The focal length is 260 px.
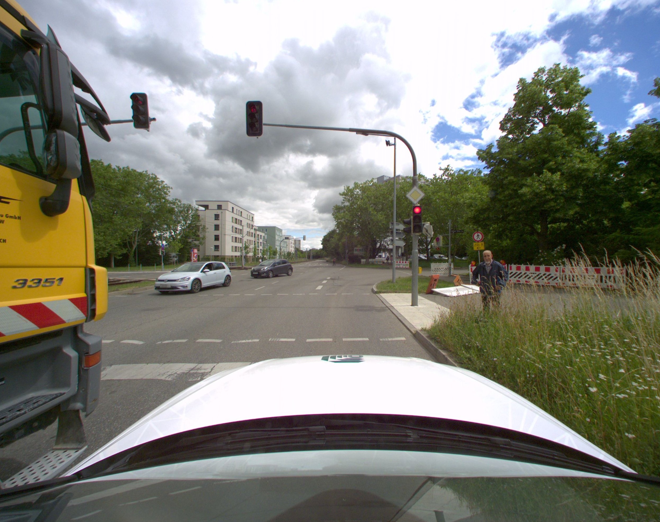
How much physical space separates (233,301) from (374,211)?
33995mm

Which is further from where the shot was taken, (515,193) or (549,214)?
(515,193)

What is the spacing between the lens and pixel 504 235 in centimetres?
1873

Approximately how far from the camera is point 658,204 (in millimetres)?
10012

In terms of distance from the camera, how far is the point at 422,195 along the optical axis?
7.68 m

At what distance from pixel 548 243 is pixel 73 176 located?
65.5 feet

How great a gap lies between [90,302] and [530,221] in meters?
19.6

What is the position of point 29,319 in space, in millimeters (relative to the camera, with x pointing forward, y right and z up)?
(1447, -1624, -311)

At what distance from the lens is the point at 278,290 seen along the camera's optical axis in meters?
12.5

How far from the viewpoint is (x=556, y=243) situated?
15424 mm

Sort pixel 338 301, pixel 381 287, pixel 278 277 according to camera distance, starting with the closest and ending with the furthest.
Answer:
pixel 338 301
pixel 381 287
pixel 278 277

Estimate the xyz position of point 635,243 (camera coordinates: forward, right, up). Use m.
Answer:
(12.11, 15.09, 0.86)

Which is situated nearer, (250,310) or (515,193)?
(250,310)

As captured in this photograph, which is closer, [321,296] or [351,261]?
[321,296]

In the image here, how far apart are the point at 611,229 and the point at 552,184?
386 centimetres

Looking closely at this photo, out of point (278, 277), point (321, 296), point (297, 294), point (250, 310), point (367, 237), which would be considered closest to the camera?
point (250, 310)

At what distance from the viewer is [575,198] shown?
12.4m

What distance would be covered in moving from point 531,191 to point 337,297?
35.0 feet

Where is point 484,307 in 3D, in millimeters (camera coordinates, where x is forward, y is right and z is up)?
(4349, 2676, -790)

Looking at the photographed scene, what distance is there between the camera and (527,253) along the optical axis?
15.9m

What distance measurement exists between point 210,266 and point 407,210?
110ft

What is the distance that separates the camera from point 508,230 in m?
18.6

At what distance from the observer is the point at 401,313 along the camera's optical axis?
6768mm
